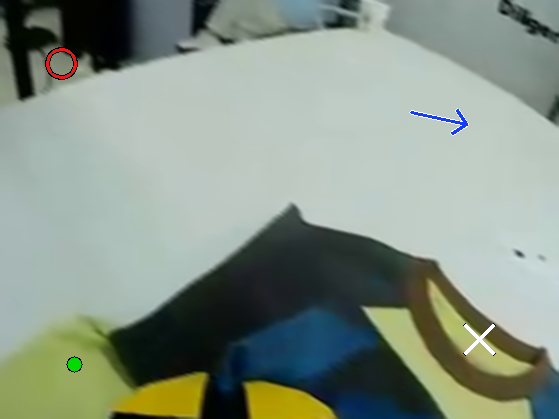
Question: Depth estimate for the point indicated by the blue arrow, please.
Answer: approx. 512 millimeters

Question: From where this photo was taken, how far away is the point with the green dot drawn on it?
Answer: approx. 164 millimeters

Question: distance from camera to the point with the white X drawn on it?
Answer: approx. 232 millimeters

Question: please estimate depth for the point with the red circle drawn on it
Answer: approx. 2061 millimeters

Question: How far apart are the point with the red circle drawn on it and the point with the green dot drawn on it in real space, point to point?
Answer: approx. 2527 millimeters

